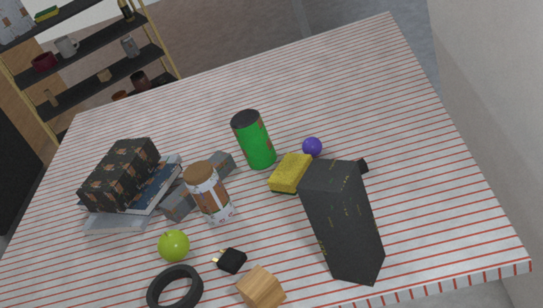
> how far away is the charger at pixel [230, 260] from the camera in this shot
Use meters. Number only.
0.906
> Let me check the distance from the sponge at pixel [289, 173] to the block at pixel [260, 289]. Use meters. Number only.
0.288
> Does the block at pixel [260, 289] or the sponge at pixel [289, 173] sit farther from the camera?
sponge
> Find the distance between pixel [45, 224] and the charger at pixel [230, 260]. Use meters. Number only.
0.570
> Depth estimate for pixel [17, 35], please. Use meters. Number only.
2.251
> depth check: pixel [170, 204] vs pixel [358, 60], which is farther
pixel [358, 60]
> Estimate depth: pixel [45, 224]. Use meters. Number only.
1.232
